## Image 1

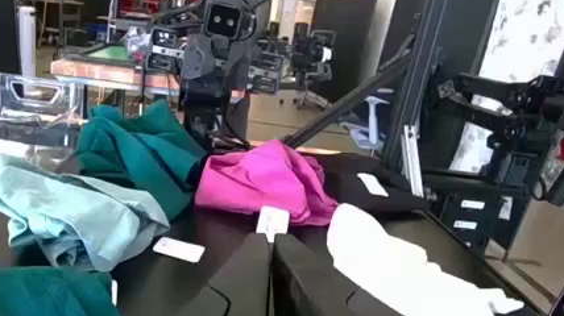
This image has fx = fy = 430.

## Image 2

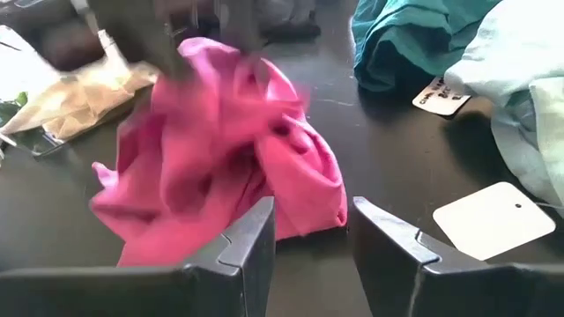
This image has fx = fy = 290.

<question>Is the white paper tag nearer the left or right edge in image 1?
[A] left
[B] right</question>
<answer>[A]</answer>
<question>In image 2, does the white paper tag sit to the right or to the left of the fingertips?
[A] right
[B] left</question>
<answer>[A]</answer>
